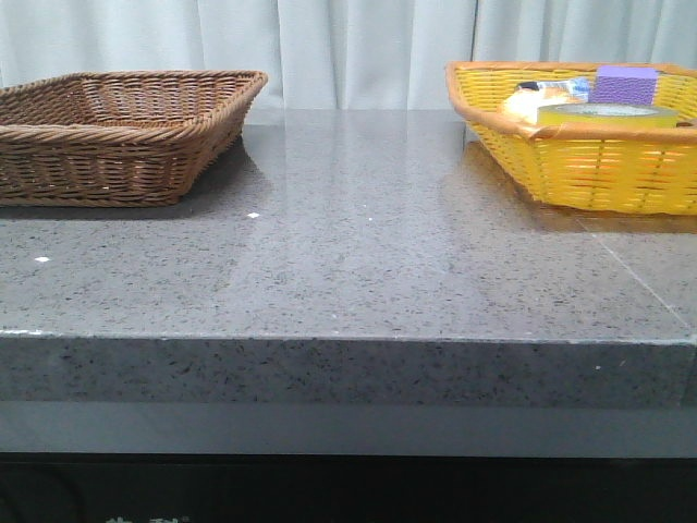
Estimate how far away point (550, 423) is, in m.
0.293
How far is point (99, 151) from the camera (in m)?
0.361
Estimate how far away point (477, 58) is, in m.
0.803
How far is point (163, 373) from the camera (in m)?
0.261
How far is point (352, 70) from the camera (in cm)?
81.2
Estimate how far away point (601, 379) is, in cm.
25.6
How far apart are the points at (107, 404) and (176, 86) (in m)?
0.478
